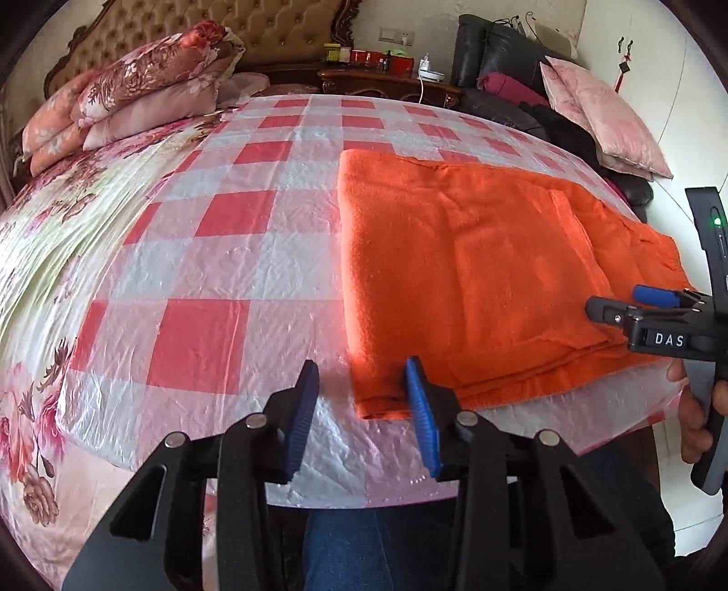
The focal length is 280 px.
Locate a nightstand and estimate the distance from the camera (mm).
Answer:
(387, 81), 824 mm

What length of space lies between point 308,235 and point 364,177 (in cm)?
6.4

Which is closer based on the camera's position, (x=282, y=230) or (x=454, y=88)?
(x=282, y=230)

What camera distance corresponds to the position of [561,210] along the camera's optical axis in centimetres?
21.8

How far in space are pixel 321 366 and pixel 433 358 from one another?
5.4cm

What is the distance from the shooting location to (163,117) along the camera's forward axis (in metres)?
0.64

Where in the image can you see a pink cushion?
(605, 122)

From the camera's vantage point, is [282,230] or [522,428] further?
[282,230]

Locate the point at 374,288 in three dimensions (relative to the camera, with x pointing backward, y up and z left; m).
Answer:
(-0.144, 0.005, -0.006)

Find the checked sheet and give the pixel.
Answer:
[218, 255]

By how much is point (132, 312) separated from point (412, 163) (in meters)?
0.24

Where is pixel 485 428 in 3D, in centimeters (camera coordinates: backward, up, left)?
(-6.9, -3.7, -3.5)

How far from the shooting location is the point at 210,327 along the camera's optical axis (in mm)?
136

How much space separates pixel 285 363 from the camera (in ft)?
0.43

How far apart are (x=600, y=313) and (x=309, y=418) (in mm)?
197

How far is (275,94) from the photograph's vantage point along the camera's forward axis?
873 millimetres

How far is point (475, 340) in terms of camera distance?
138 mm

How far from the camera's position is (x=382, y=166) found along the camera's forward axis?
8.21 inches

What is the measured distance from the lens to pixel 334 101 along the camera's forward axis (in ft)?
1.32

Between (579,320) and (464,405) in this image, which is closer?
(464,405)
